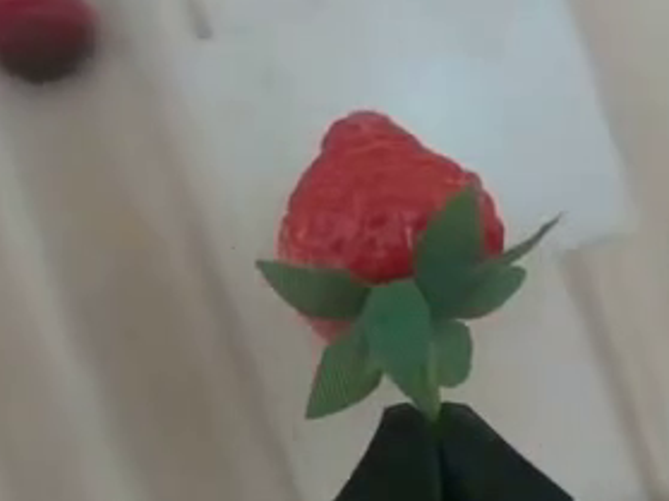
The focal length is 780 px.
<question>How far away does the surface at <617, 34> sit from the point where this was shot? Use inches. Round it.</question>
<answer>7</answer>
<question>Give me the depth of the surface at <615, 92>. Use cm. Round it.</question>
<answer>18</answer>
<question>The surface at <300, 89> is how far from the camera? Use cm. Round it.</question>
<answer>18</answer>
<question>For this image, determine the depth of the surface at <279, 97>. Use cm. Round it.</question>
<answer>18</answer>
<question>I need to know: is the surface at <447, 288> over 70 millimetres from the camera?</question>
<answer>yep</answer>
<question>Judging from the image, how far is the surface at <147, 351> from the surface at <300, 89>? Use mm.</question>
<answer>69</answer>
